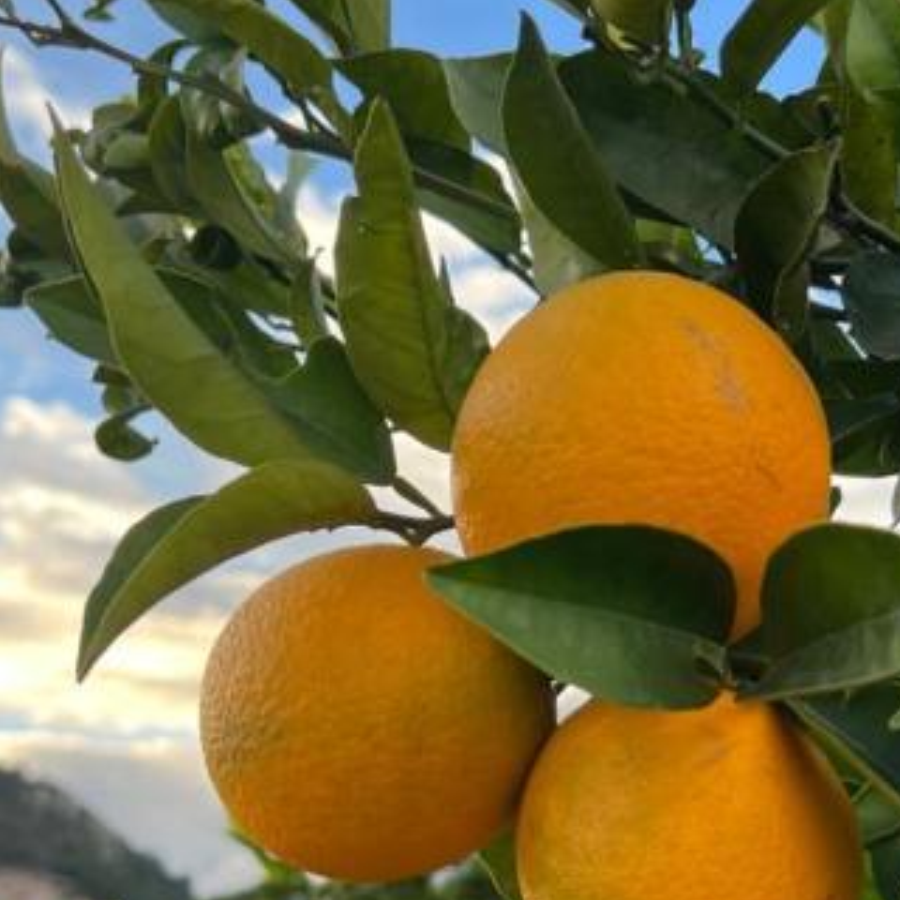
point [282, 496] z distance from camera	59.6 cm
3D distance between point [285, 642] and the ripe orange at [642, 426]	8.7 cm
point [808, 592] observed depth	57.3 cm
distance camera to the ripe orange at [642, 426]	56.9 cm
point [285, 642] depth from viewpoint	59.8 cm
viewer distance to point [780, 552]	57.4 cm
